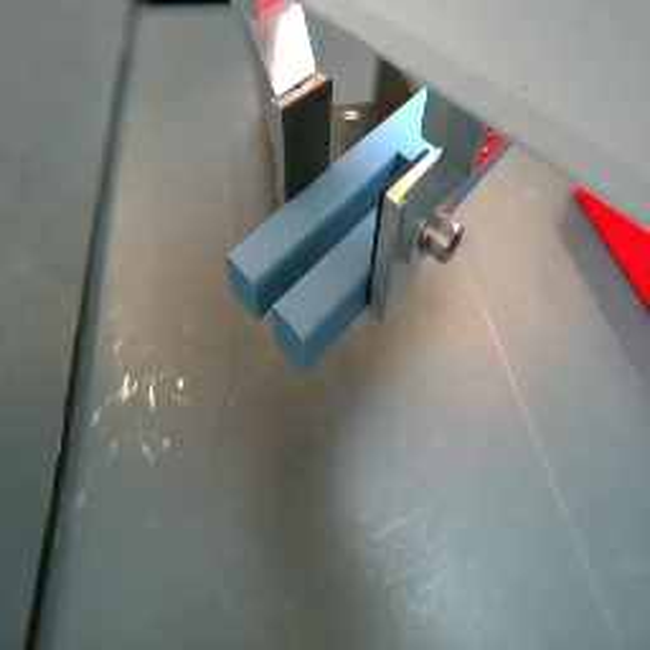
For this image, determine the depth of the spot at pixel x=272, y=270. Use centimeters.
About 12.9 cm
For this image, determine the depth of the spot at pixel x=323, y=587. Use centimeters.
About 18.1 cm
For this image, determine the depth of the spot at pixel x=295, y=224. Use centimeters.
About 13.6 cm
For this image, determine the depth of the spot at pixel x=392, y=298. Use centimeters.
About 12.5 cm
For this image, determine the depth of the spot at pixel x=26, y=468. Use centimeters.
About 17.9 cm
